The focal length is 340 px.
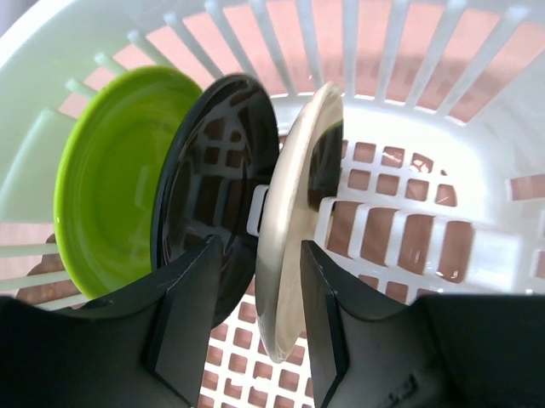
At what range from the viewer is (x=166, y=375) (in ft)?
0.256

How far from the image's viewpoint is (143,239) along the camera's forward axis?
21.1 centimetres

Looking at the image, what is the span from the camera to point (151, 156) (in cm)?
20.7

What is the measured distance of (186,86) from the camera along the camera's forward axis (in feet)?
0.686

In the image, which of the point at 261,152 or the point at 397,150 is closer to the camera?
the point at 261,152

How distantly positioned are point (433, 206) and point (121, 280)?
0.717 feet

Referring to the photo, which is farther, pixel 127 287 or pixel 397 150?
pixel 397 150

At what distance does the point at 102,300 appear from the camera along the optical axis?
77 millimetres

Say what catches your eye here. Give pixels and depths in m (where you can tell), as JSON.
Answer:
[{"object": "green plate", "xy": [106, 187], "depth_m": 0.181}, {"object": "dish rack", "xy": [387, 52], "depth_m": 0.179}, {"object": "black plate", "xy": [213, 161], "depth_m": 0.171}, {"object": "cream plate", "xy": [294, 204]}]

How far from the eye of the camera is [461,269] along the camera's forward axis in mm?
205

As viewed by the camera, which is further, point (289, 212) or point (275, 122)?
point (275, 122)

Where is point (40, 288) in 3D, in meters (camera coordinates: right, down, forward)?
(-0.158, 0.056, 0.226)

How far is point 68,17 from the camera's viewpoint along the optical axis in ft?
0.488

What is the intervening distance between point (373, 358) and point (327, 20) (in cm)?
16.1

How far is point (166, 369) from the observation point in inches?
3.06

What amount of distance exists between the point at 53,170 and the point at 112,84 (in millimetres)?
80

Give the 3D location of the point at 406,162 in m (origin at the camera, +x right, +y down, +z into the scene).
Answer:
(0.102, -0.034, 0.255)

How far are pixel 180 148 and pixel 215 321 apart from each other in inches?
4.36
